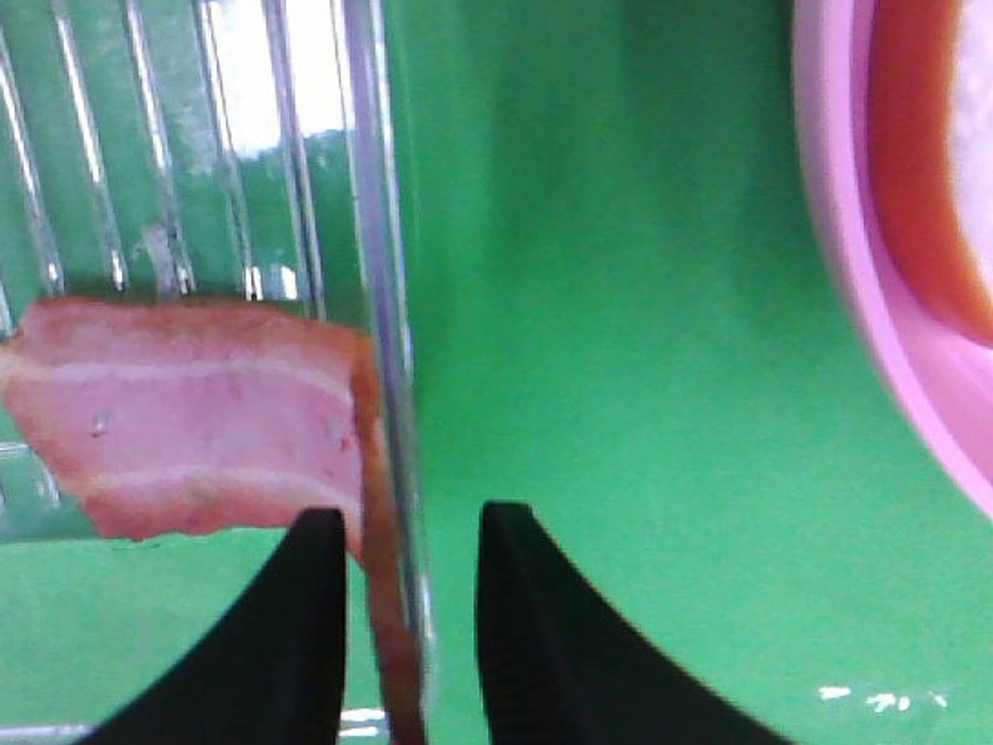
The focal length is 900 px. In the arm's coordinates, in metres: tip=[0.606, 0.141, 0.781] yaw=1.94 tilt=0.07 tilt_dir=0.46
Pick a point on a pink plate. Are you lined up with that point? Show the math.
Pink plate: at (939, 372)
Going straight down, the gripper lands at: (401, 397)
Offset right in the picture ≈ 0.083 m
Offset up in the picture ≈ 0.016 m
Picture right, in the arm's axes = (cos(yaw), sin(yaw)) = (cos(1.94), sin(1.94)) = (-0.361, 0.933)
Picture up, in the arm's axes = (-sin(yaw), cos(yaw)) = (-0.933, -0.361)
Move = offset right * picture right + offset up * picture up = 0.083 * (-0.361, 0.933) + 0.016 * (-0.933, -0.361) = (-0.045, 0.072) m
Target = tip + move = (0.606, 0.141) + (-0.045, 0.072) = (0.561, 0.213) m
Distance to move = sqrt((-0.045)^2 + 0.072^2) = 0.085 m
Lined up (within 0.02 m)? 0.085 >= 0.02, so no
